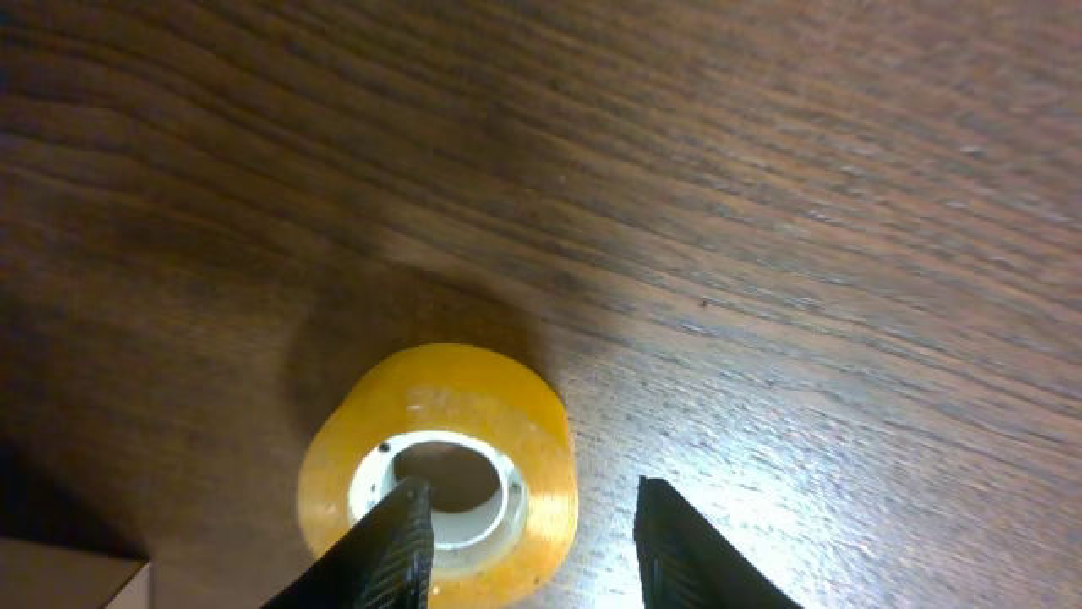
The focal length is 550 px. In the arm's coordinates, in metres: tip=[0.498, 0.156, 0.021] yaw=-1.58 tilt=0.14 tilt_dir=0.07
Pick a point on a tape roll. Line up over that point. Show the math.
Tape roll: pixel (452, 395)
Spot straight below the gripper: (535, 472)
Error right in the picture ≈ -0.015 m
Error up in the picture ≈ 0.016 m
Picture right, in the arm's axes = (cos(yaw), sin(yaw)) = (cos(-1.58), sin(-1.58)) = (-0.009, -1.000)
Picture up, in the arm's axes = (-sin(yaw), cos(yaw)) = (1.000, -0.009)
Move = error right * picture right + error up * picture up = -0.015 * (-0.009, -1.000) + 0.016 * (1.000, -0.009) = (0.016, 0.015) m
New position = tip + move = (0.498, 0.156) + (0.016, 0.015) = (0.514, 0.171) m
Distance to move = sqrt(0.016^2 + 0.015^2) = 0.022 m
Already lined up (within 0.02 m)? 0.022 >= 0.02, so no
